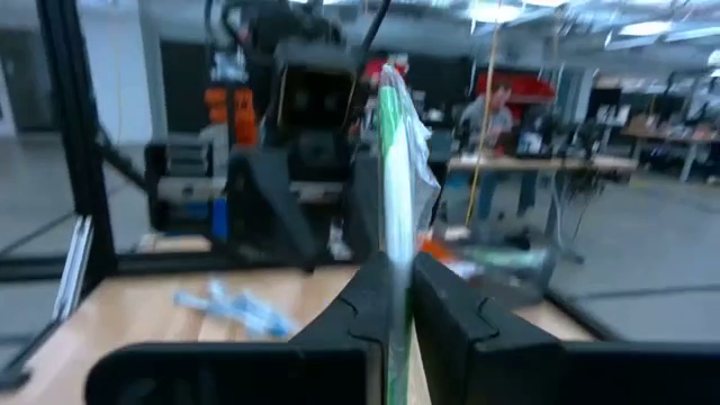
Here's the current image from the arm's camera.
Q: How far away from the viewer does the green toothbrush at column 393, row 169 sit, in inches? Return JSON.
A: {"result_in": 3.6}
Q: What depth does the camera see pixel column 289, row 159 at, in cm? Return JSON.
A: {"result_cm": 21.9}
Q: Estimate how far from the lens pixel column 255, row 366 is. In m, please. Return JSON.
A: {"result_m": 0.035}
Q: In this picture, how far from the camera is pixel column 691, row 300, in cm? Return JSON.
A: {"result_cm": 230.9}
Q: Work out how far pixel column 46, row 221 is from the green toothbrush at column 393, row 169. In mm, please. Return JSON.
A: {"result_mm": 3899}
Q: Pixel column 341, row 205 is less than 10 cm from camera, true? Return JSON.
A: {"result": false}
